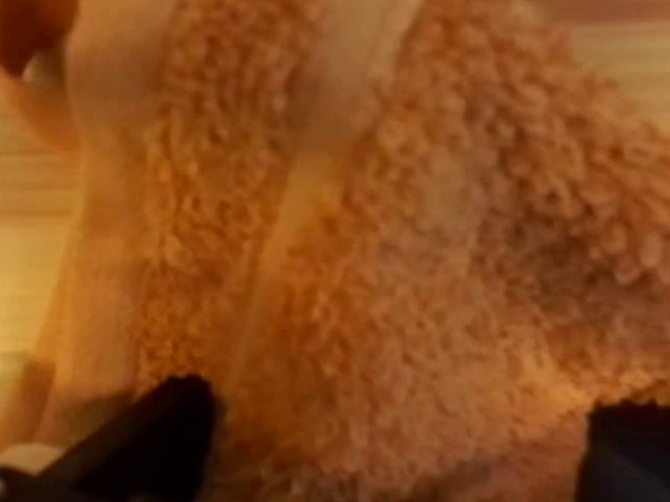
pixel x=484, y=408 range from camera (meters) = 0.120
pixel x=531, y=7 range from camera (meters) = 0.108
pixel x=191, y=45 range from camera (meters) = 0.106
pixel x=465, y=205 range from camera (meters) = 0.112
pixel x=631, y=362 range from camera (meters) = 0.118
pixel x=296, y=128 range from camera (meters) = 0.110
